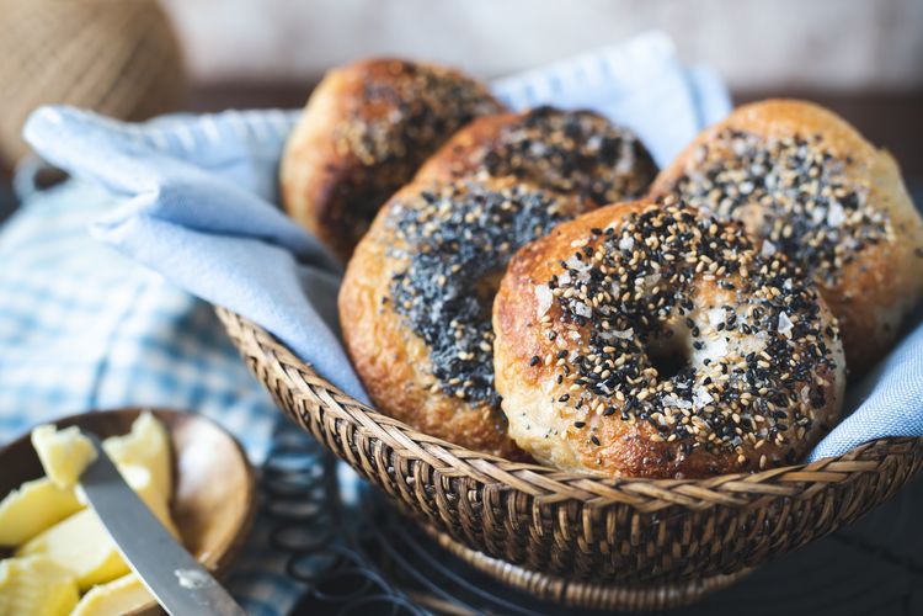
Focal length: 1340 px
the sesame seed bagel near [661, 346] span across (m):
0.098
